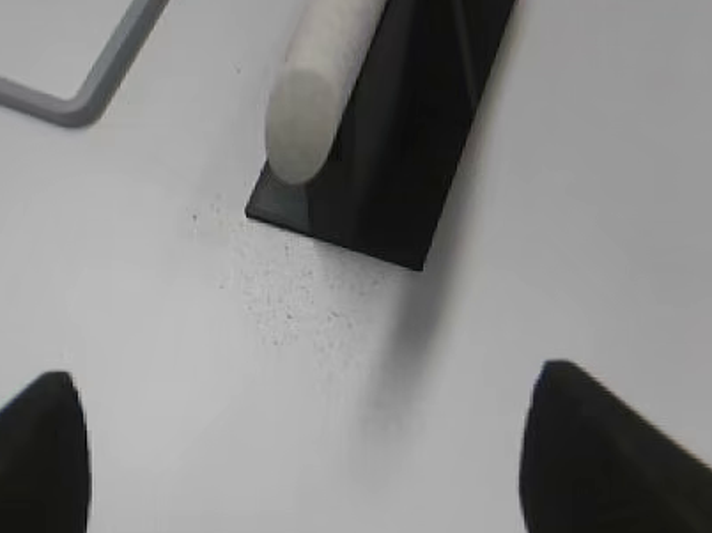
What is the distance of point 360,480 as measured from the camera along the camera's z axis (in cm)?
32.6

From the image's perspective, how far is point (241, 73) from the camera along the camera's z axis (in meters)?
0.390

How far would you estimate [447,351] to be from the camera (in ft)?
1.129

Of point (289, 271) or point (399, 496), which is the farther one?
point (289, 271)

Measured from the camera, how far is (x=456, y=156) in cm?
37.0

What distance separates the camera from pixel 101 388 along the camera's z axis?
33.8cm

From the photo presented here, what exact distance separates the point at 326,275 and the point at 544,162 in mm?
106

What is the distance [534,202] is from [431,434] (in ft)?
0.352

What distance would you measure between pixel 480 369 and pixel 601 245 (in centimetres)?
7.3

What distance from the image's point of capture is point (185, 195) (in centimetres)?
36.8

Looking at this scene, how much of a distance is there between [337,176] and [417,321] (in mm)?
80

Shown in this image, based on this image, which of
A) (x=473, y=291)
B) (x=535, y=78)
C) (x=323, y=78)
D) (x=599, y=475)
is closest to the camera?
(x=599, y=475)

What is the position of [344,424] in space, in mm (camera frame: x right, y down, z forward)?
(-4, 60, 334)

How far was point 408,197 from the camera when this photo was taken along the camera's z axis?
36.3cm

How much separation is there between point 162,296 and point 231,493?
0.084 meters

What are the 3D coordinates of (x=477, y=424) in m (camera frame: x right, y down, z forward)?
(0.046, 0.060, 0.334)

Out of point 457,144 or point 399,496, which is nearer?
point 399,496

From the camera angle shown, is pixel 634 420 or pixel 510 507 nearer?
pixel 634 420

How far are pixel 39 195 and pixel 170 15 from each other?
10.6 centimetres

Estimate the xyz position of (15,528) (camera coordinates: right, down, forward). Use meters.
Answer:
(-0.037, 0.028, 0.093)

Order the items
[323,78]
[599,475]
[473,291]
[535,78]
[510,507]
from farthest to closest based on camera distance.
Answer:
[535,78], [473,291], [510,507], [323,78], [599,475]

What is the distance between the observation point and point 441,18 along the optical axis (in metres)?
0.323

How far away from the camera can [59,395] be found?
107mm
